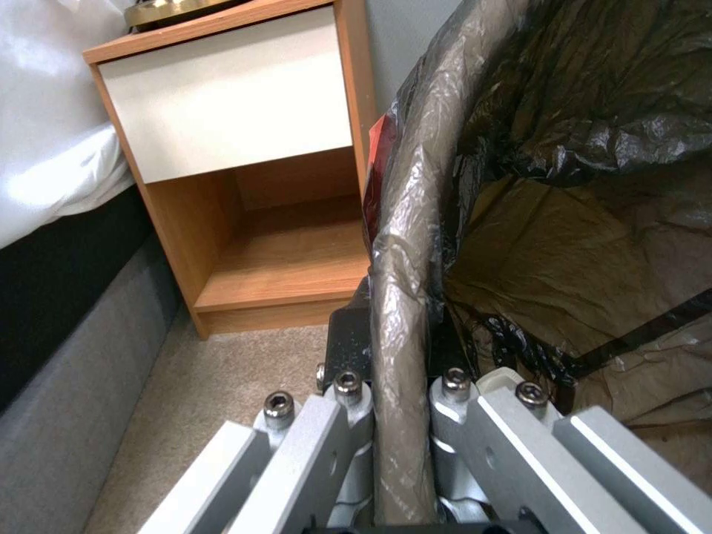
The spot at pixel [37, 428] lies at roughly 45.1 centimeters from the camera.
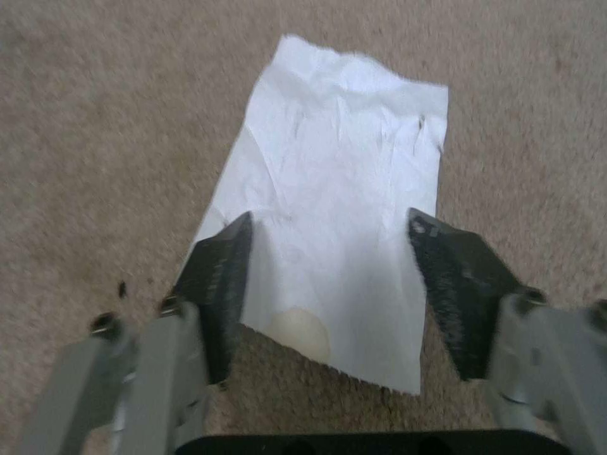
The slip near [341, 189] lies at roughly 15.2 centimeters from the camera.
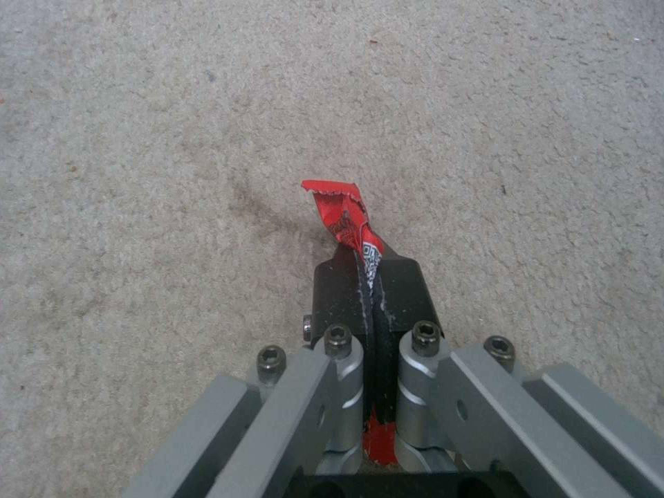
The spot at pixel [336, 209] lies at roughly 14.7 centimeters from the camera.
